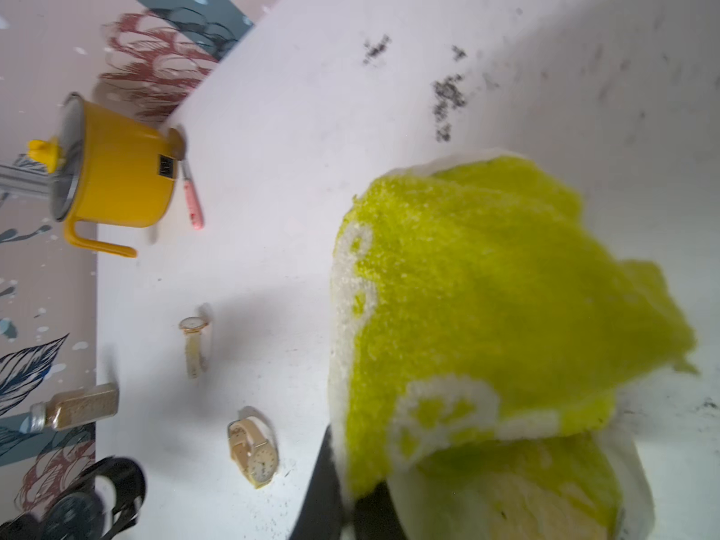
As far as I can tell, point (204, 277) is 16.4 in from the camera.
In camera coordinates, point (496, 38) has a depth of 8.6 in.
The camera is separated from point (243, 95) by 15.2 in.
Looking through the camera, point (366, 251) is about 3.5 in away.
